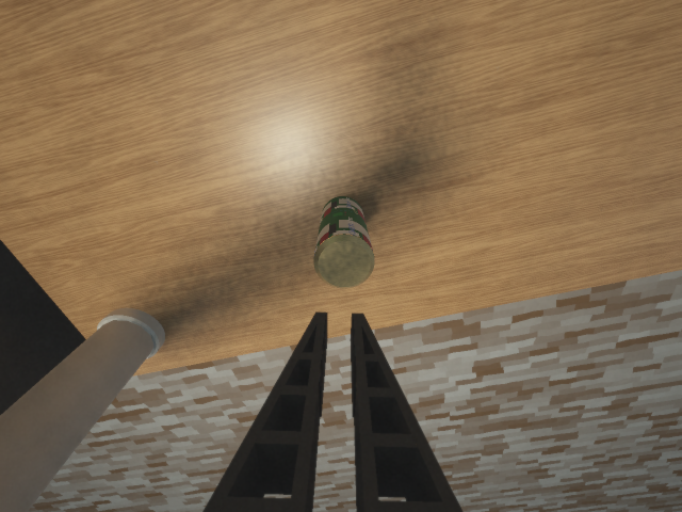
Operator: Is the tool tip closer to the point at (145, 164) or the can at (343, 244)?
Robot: The can at (343, 244) is nearest.
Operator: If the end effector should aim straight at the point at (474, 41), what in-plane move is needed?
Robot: It needs 13 cm right and 15 cm up.
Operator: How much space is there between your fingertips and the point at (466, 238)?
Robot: Something like 30 cm.
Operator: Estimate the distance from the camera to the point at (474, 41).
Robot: Estimated at 28 cm.
